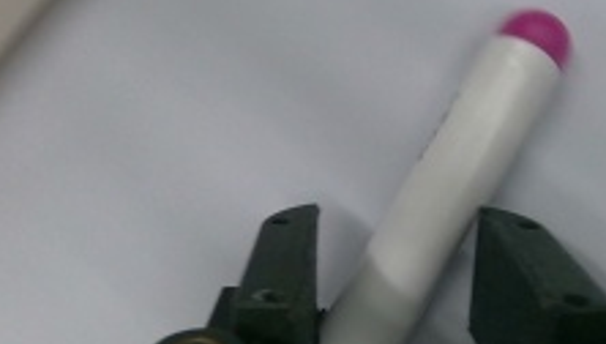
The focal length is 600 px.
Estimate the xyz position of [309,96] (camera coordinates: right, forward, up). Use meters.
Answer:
(0.002, 0.123, 0.015)

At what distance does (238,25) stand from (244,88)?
1.4 centimetres

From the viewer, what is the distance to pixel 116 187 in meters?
0.12

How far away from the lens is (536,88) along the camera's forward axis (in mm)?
110

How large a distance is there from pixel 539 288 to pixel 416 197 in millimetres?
39

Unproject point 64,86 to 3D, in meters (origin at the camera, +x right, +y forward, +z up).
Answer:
(-0.050, 0.131, 0.018)

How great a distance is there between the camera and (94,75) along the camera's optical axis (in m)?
0.13

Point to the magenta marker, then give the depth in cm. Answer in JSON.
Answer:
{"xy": [443, 197], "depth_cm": 10.6}

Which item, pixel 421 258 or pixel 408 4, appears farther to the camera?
pixel 408 4

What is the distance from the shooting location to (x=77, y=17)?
0.439 ft

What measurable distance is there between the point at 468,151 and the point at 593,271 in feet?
0.11

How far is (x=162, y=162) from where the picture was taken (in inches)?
4.88

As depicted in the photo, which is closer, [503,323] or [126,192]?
[503,323]

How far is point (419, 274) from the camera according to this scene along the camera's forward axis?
0.10 metres

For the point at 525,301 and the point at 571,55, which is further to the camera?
the point at 571,55

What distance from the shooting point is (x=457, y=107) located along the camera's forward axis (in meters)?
0.11

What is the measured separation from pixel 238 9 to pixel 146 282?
0.06 m

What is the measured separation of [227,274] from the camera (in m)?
0.12
